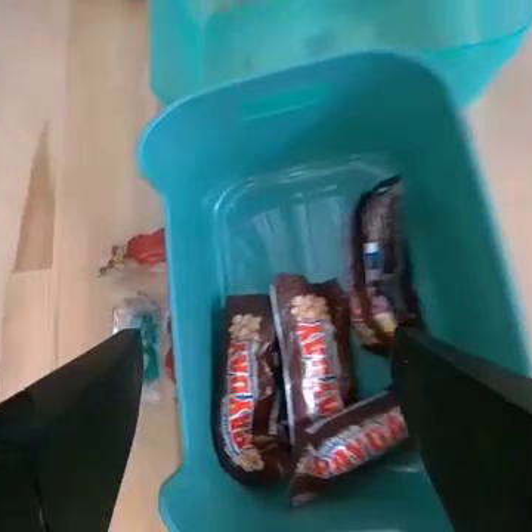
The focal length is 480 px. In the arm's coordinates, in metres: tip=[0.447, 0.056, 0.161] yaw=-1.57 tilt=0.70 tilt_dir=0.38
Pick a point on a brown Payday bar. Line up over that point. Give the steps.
Brown Payday bar: pixel (361, 433)
Spot straight below the gripper: (332, 379)
Offset right in the image ≈ 0.012 m
Offset up in the image ≈ -0.024 m
Image right, in the arm's axes = (cos(yaw), sin(yaw)) = (cos(-1.57), sin(-1.57)) = (0.001, -1.000)
Image up, in the arm's axes = (-sin(yaw), cos(yaw)) = (1.000, 0.001)
Move = offset right × image right + offset up × image up = 0.012 × (0.001, -1.000) + (-0.024) × (1.000, 0.001) = (-0.024, -0.012) m
Goal = tip + move = (0.447, 0.056) + (-0.024, -0.012) = (0.423, 0.044) m
Length of the move = √((-0.024)² + (-0.012)²) = 0.027 m
Already lined up (within 0.02 m)? 0.027 ≥ 0.02, so no
